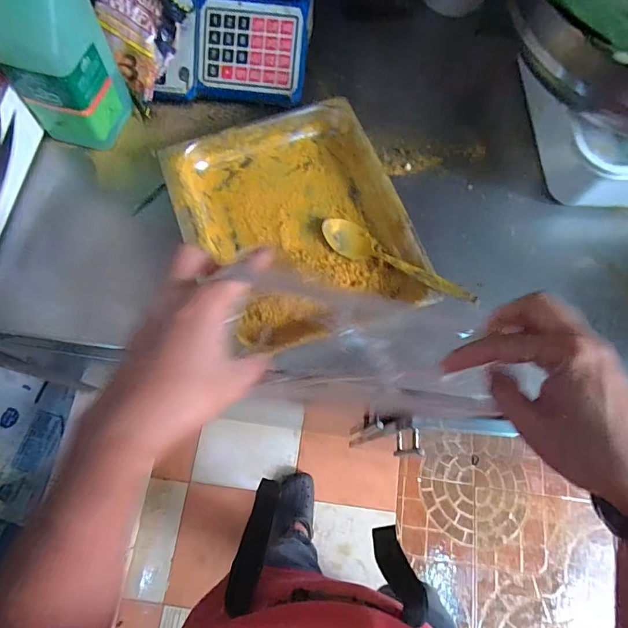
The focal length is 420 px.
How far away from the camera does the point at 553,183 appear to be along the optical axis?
0.495 m

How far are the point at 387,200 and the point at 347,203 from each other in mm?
49

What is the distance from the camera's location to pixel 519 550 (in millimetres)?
1155

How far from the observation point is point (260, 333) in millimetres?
433

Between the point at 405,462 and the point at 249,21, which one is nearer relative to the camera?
the point at 249,21

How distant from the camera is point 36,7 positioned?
1.272 feet

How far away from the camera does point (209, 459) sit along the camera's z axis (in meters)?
1.105

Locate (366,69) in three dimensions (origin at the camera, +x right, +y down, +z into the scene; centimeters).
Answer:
(8.4, -38.8, 66.2)

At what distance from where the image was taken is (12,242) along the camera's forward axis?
481 millimetres

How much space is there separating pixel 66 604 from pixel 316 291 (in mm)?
310

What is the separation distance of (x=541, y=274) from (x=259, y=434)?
2.848 ft

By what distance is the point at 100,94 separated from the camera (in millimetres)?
465

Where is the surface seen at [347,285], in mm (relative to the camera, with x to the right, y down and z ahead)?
(37, -30, 452)

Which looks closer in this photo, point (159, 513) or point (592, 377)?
point (592, 377)

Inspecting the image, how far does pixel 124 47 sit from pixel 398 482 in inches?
45.74

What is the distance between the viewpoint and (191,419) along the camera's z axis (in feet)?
0.692

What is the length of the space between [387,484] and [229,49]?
110.8cm

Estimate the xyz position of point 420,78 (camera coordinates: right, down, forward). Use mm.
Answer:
(168, -373, 659)

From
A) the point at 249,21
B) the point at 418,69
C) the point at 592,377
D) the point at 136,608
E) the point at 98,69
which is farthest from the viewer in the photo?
the point at 136,608

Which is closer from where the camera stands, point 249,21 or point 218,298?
point 218,298

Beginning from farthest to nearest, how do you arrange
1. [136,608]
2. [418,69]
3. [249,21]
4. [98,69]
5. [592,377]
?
[136,608] → [418,69] → [249,21] → [98,69] → [592,377]

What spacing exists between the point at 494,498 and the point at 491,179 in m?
1.006

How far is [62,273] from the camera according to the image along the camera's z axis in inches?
23.09
